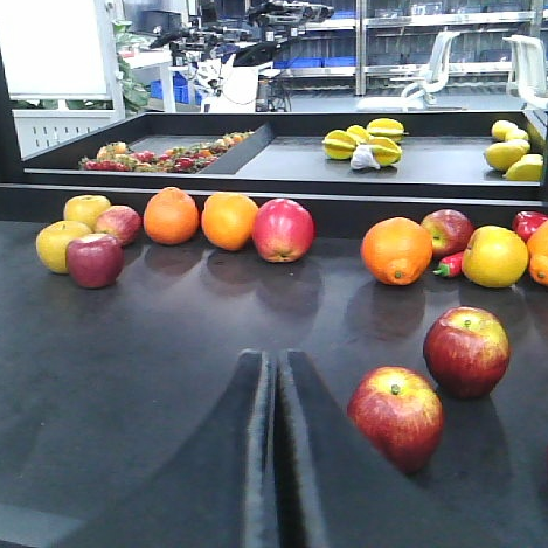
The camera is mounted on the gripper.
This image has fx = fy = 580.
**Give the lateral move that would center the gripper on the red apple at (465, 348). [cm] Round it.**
right: 18 centimeters

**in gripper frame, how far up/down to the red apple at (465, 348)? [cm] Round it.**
down: 20 centimeters

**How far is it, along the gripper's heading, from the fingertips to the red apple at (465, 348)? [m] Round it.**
approx. 0.36 meters

